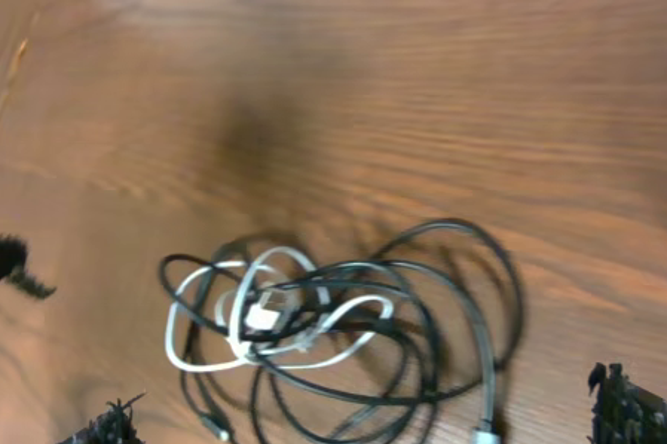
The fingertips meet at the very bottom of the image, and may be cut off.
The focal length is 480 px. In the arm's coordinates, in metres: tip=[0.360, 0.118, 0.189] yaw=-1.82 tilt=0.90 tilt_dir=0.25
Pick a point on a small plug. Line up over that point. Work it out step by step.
Small plug: at (487, 440)
Where the gripper would land: (545, 436)
Error right in the picture ≈ -0.028 m
Error up in the picture ≈ -0.002 m
Picture right, in the arm's axes = (cos(yaw), sin(yaw)) = (cos(-1.82), sin(-1.82)) = (-0.247, -0.969)
Picture up, in the arm's axes = (-sin(yaw), cos(yaw)) = (0.969, -0.247)
Move = error right * picture right + error up * picture up = -0.028 * (-0.247, -0.969) + (-0.002) * (0.969, -0.247) = (0.005, 0.028) m
Goal = tip + move = (0.360, 0.118) + (0.005, 0.028) = (0.365, 0.146) m
Length of the move = sqrt(0.005^2 + 0.028^2) = 0.028 m
Lined up already (within 0.02 m)? 0.028 >= 0.02, so no
